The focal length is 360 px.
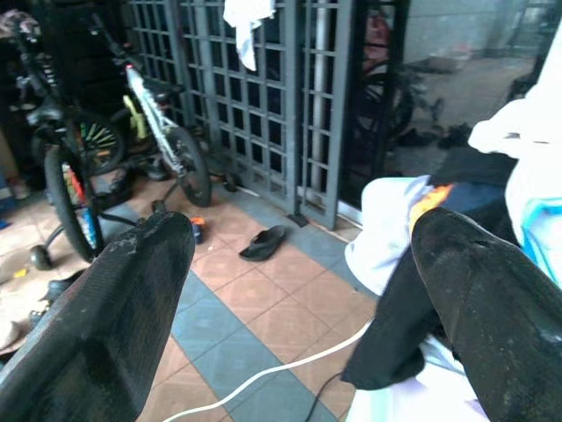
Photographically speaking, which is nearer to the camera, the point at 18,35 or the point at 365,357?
the point at 365,357

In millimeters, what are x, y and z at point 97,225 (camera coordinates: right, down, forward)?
(-675, 57, 1284)

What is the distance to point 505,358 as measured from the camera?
65 millimetres

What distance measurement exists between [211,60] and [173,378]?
123.1cm

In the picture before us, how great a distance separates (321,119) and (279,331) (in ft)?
2.35

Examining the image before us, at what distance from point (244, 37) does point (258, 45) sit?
0.06 metres

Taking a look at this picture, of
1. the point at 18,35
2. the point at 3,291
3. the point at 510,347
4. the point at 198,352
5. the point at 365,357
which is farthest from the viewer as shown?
the point at 18,35

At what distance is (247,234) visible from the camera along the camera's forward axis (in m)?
1.40

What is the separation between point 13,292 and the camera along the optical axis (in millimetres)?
1183

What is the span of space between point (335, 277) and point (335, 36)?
2.521ft

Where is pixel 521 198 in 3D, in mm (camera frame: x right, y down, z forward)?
(163, -8, 247)

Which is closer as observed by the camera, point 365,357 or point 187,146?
point 365,357

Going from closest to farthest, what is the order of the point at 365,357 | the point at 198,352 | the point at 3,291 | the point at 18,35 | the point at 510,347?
1. the point at 510,347
2. the point at 365,357
3. the point at 198,352
4. the point at 3,291
5. the point at 18,35

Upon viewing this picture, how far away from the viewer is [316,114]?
1.26m

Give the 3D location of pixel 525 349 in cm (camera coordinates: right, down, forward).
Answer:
(4.1, 2.4, 6.1)

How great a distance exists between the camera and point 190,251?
0.10 meters

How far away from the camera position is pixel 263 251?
1283mm

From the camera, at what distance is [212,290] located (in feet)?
3.84

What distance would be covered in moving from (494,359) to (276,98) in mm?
1370

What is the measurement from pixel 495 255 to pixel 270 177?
57.76 inches

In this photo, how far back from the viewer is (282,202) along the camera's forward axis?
1.50m

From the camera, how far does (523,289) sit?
6.4 cm

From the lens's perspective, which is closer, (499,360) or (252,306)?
(499,360)
